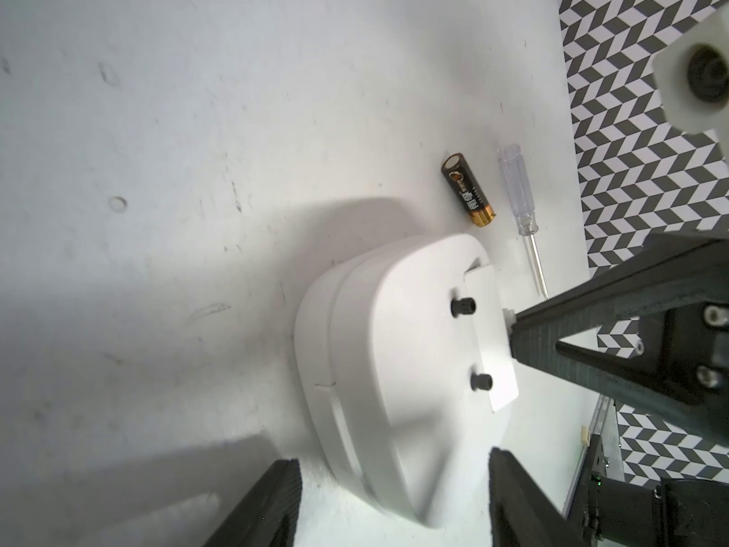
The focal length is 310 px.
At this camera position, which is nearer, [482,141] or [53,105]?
[53,105]

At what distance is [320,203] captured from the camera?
122 mm

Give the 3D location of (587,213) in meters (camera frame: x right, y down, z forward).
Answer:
(0.398, -0.101, 0.559)

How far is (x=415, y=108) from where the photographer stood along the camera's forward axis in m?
0.18

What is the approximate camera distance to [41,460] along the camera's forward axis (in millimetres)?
60

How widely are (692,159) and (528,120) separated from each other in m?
0.32

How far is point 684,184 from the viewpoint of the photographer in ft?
1.57

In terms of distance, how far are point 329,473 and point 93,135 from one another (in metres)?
0.12

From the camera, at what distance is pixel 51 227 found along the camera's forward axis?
66 mm

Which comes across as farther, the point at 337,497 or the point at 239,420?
the point at 337,497

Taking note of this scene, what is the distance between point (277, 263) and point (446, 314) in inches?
2.54

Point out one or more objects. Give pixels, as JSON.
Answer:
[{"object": "clear-handled screwdriver", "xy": [518, 198]}]

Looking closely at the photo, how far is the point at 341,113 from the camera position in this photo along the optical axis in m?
0.14

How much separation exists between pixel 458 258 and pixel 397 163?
0.211 feet

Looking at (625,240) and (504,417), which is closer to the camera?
(504,417)

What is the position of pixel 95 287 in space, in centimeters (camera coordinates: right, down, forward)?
(-6.3, 0.3, 7.0)

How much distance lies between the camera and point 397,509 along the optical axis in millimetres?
98

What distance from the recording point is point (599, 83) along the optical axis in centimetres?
51.5
